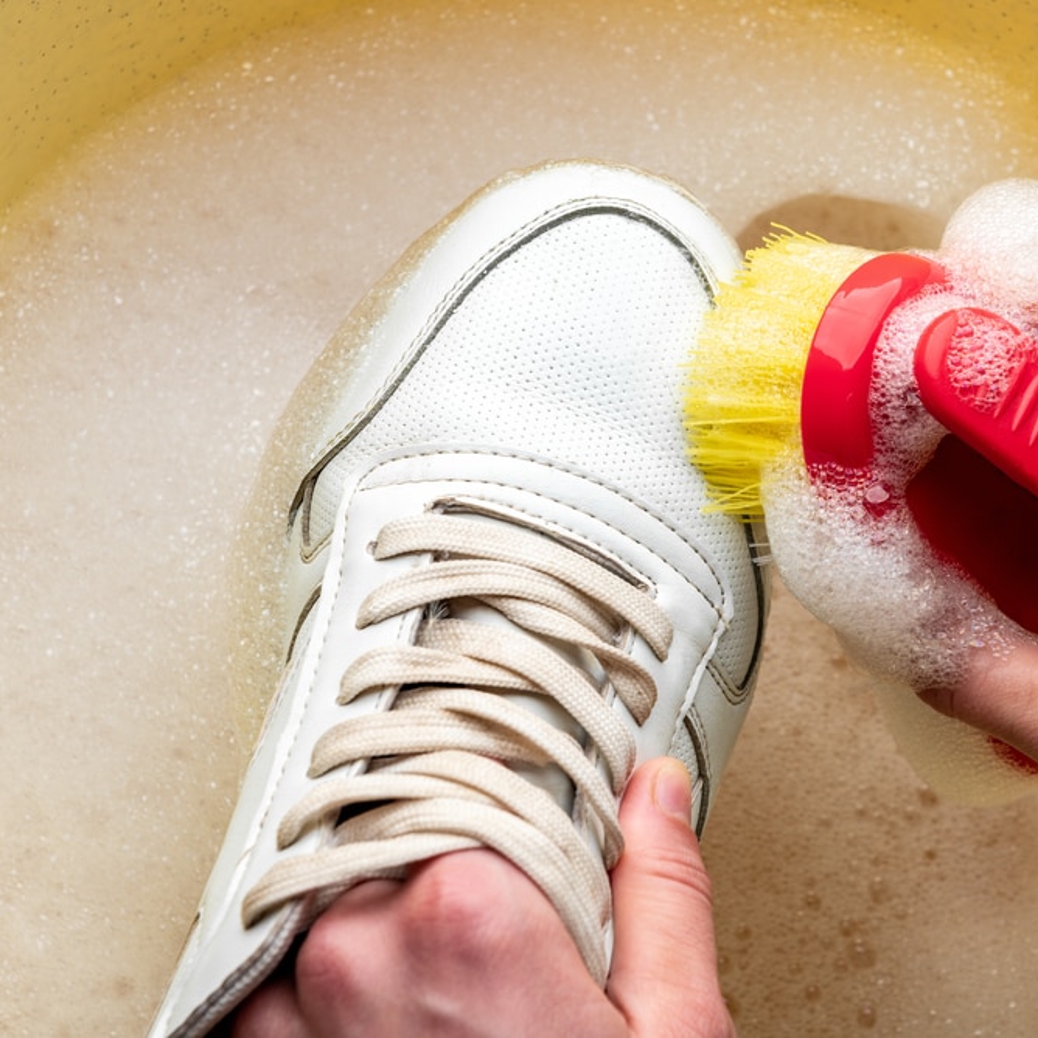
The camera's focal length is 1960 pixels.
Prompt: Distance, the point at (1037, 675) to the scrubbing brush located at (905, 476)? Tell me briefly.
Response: It comes to 5.0 centimetres.

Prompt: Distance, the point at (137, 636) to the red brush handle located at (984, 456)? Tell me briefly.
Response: It comes to 23.0 centimetres.

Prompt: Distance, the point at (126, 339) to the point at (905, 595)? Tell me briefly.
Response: It comes to 22.1 centimetres.

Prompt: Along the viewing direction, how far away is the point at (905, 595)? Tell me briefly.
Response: It's about 41.5 centimetres away.

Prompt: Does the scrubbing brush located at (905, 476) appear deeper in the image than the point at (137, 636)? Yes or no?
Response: no

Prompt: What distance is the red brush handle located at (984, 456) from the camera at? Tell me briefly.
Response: Roughly 39.3 centimetres.

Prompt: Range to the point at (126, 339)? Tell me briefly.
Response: Maybe 50.7 centimetres.

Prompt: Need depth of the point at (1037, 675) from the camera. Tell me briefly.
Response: I'd estimate 38.8 centimetres.

